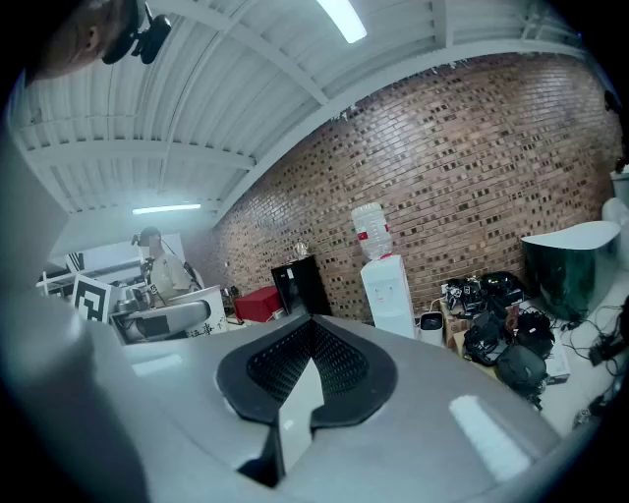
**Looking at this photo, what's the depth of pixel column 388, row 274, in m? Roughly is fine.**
roughly 0.98 m

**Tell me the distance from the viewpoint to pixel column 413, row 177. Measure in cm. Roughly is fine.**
roughly 107 cm

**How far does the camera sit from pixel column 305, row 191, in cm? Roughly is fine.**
roughly 170 cm

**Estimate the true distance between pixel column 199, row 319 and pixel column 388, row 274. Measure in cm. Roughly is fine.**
roughly 107 cm

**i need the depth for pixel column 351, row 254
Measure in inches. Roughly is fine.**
roughly 61 in

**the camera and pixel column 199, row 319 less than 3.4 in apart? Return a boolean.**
false

